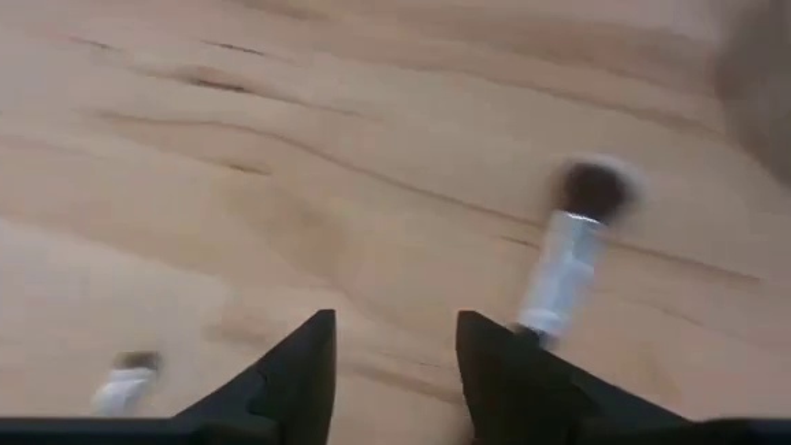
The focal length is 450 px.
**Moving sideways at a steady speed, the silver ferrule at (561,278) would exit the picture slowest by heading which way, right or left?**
Left.

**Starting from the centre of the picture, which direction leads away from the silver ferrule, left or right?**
Left.

